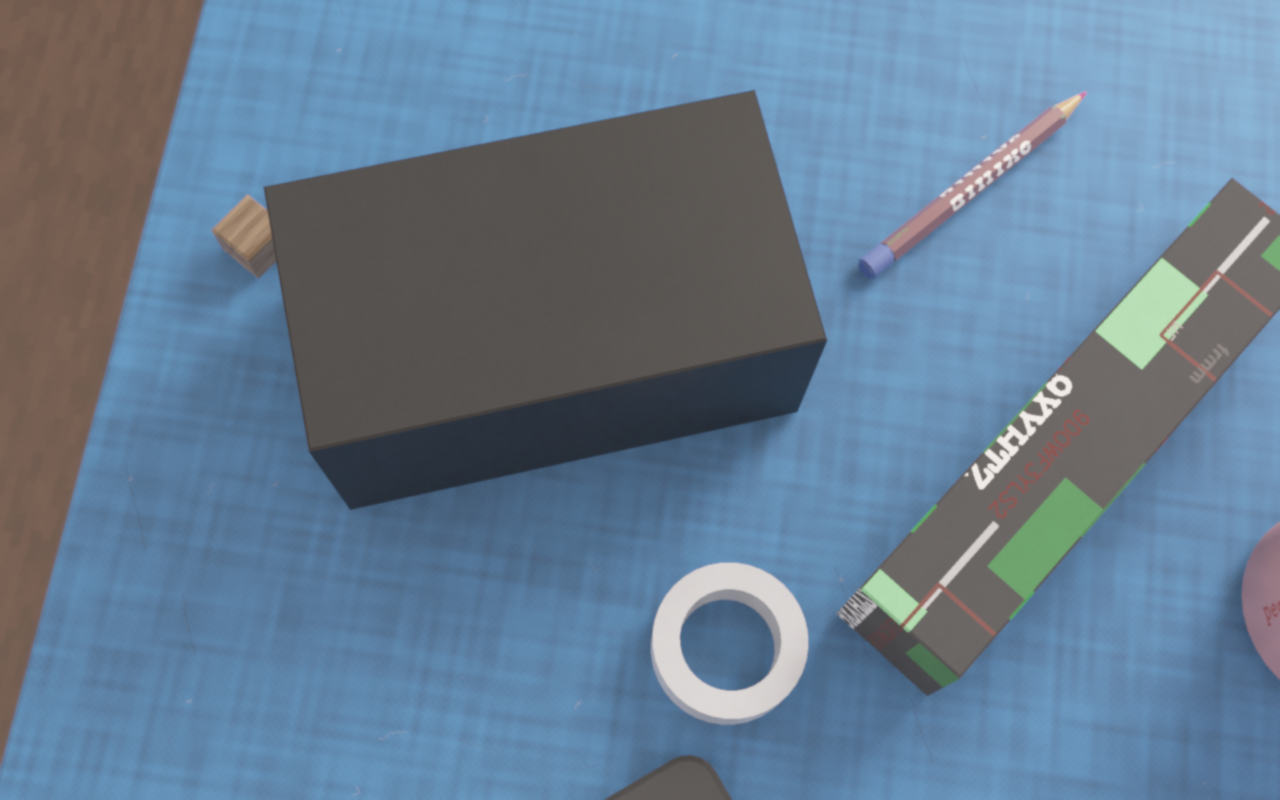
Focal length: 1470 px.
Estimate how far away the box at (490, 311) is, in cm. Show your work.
Actual size ≈ 15.4 cm
Opposite edges: (291, 351), (801, 250)
Size in the image = √((801 - 291)² + (351 - 250)²) = 520 px
Distance from the camera = focal length · actual size / size in the image = 1470 · 15.4 / 520 = 43.5 cm
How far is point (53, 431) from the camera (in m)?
1.338
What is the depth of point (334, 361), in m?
0.428
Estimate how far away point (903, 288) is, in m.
0.518
